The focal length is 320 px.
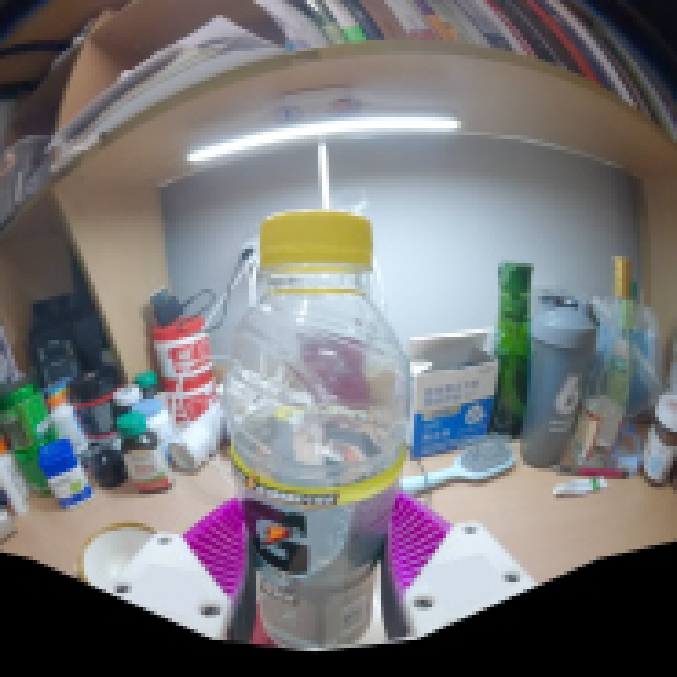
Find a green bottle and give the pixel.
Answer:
(514,345)

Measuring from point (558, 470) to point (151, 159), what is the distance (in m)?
0.716

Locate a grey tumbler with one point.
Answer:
(558, 375)

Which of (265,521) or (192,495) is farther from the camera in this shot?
(192,495)

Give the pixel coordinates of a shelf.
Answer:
(353, 78)

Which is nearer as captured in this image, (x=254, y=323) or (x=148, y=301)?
(x=254, y=323)

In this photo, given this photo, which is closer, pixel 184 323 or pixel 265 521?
pixel 265 521

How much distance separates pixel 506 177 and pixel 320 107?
1.406 ft

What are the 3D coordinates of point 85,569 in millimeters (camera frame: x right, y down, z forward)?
(-212, 193, 144)

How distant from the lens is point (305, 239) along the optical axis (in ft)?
0.274

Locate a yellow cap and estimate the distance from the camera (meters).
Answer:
(320, 243), 0.084 meters

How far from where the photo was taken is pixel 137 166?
349 mm

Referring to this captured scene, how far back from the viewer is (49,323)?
1.456ft

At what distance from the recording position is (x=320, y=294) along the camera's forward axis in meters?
0.087

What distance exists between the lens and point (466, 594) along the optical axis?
5.6 cm

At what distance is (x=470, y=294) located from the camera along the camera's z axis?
23.18 inches

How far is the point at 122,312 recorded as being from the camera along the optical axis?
455 millimetres

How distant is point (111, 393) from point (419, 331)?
58.5 cm

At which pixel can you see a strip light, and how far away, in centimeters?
(320, 129), 29.7 centimeters

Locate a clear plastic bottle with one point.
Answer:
[316,429]

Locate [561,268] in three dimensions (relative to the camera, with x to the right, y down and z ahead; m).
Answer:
(0.465, -0.152, 0.528)

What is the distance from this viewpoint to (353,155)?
54.8 centimetres

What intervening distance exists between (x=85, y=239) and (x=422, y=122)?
48.8 cm
